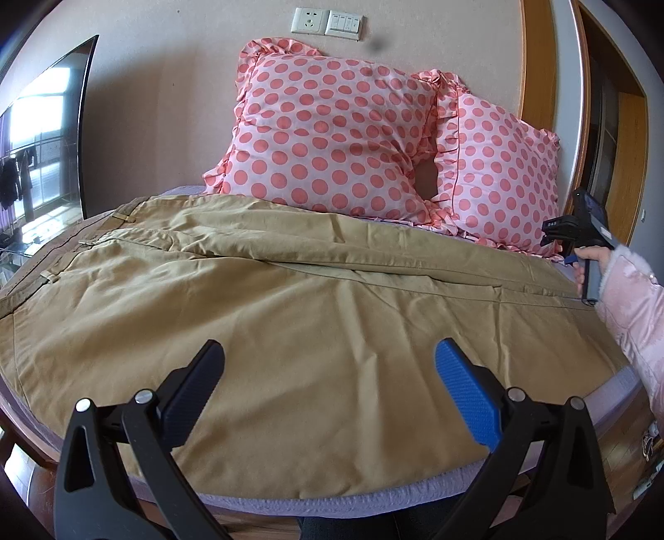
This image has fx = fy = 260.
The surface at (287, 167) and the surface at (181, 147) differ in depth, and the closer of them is the surface at (287, 167).
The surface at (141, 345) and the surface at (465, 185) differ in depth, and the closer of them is the surface at (141, 345).
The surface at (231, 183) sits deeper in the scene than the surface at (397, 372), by 24.7 cm.
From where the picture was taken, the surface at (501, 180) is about 43.1 cm away.
